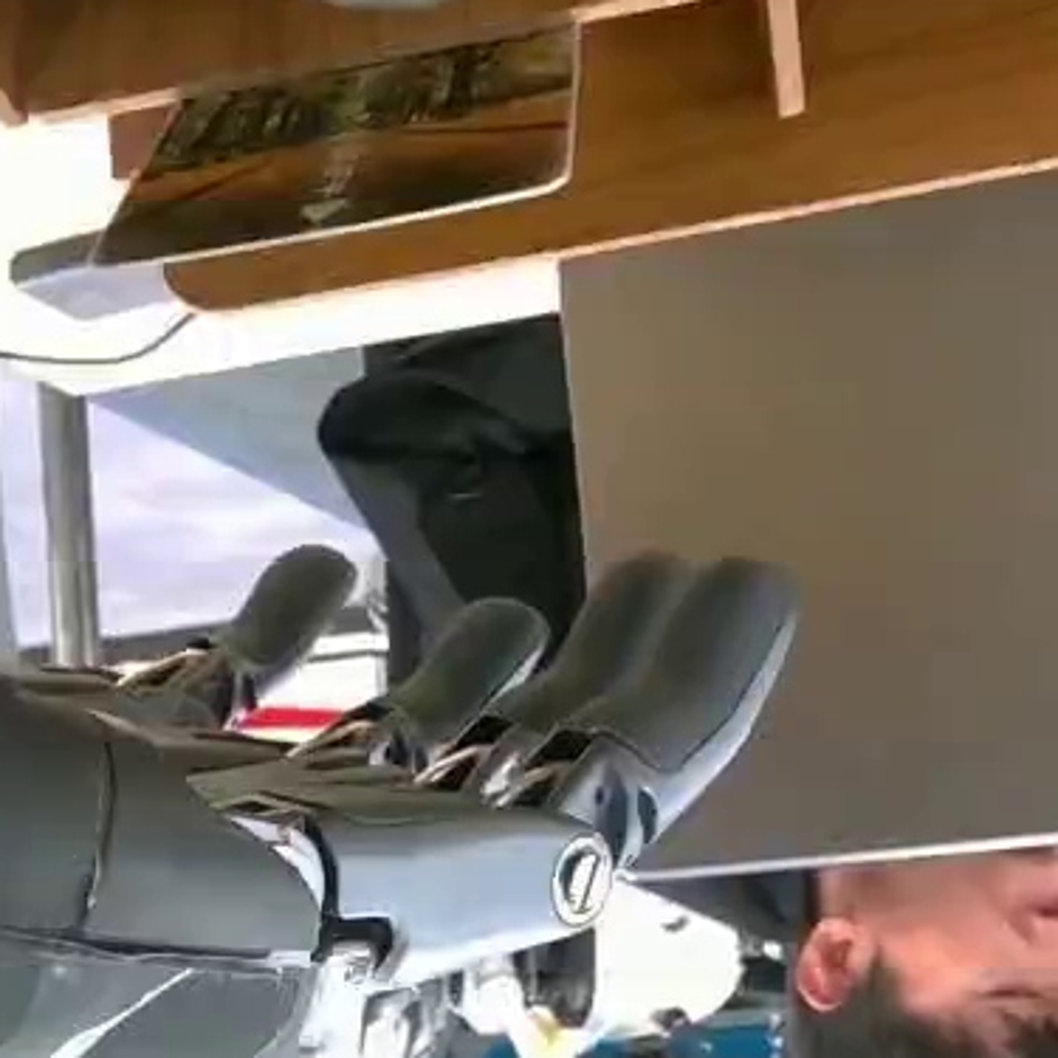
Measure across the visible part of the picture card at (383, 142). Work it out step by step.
Physical span: about 5.3 cm
Endpoints: (127, 191), (573, 106)
Span in the image = sqrt((573 - 127)^2 + (191 - 106)^2) = 454 px
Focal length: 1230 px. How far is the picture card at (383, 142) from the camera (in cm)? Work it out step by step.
Distance = focal length * physical span / span in the image = 1230 * 5.3 / 454 = 14.4 cm
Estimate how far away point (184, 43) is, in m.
0.158
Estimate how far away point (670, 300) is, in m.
0.339
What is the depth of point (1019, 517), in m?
0.288
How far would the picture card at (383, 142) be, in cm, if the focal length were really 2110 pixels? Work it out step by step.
Distance = focal length * physical span / span in the image = 2110 * 5.3 / 454 = 24.6 cm
